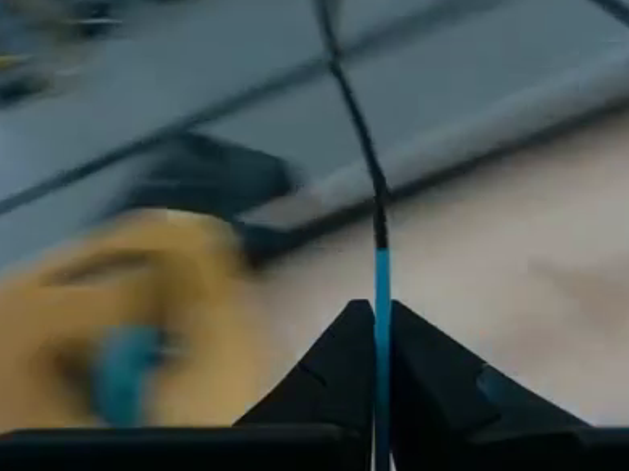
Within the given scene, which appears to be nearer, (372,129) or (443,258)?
(443,258)

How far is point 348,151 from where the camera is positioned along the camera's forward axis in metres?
1.544

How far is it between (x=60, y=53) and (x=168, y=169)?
6.080 feet

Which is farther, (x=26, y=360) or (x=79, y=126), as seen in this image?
(x=79, y=126)

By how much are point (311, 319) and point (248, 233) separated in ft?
0.217

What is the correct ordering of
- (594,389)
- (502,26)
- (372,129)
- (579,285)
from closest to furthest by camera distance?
(594,389), (579,285), (372,129), (502,26)

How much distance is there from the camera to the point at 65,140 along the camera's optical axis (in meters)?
1.942

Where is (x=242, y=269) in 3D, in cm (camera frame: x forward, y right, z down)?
(33.0, -4.5, 2.1)

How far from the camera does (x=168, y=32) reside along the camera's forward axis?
219.5 centimetres

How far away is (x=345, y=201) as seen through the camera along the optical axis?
337 millimetres

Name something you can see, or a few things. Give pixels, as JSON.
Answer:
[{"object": "thin blue-handled utensil", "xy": [380, 283]}]

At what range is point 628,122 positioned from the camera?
1.101 ft

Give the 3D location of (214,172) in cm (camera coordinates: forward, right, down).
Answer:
(76.4, -14.5, -9.1)

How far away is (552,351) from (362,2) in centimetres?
196.0

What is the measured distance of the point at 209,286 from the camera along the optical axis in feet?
0.993

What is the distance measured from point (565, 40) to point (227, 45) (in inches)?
47.66

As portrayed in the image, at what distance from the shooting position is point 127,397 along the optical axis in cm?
29.8

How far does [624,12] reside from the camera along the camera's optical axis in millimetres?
1602
